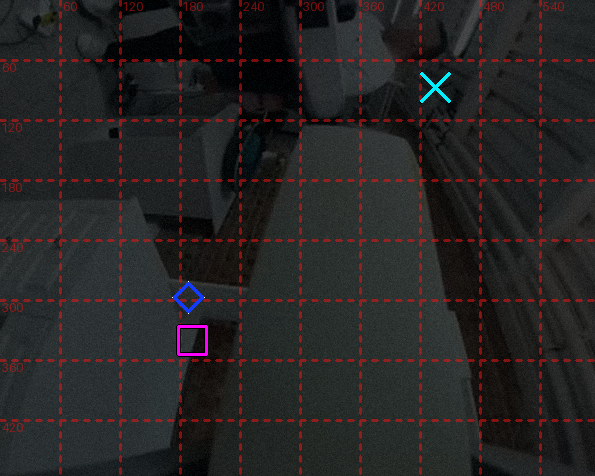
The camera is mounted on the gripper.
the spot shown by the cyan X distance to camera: 3.70 m
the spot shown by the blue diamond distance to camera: 1.11 m
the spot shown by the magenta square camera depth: 1.11 m
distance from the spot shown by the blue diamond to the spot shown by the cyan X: 4.56 m
